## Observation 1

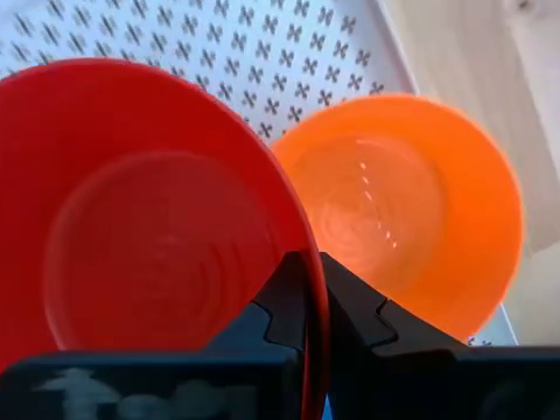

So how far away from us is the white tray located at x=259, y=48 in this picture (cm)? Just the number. 17.2
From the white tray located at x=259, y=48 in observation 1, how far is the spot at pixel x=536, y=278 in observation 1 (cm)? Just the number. 19.5
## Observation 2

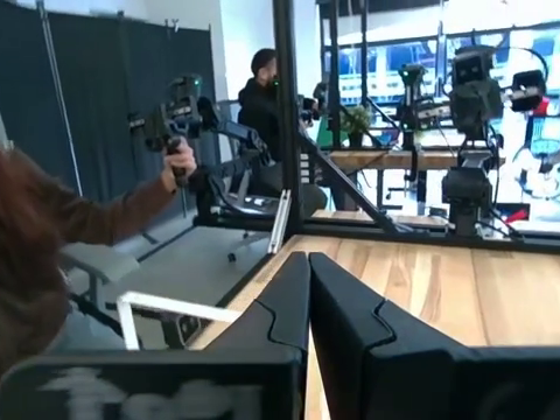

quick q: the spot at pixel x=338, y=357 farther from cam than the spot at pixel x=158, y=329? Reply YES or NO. NO.
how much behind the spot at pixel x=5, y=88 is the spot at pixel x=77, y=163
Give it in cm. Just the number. 40.0
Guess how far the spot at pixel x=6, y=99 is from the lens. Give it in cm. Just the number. 202.6
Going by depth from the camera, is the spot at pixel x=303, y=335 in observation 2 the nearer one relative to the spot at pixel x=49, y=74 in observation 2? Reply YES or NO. YES.
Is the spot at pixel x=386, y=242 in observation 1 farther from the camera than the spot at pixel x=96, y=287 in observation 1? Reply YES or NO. YES.
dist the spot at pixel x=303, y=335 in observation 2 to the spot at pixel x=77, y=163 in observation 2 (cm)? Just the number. 270.5
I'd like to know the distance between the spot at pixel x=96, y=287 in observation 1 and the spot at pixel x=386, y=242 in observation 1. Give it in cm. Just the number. 12.9
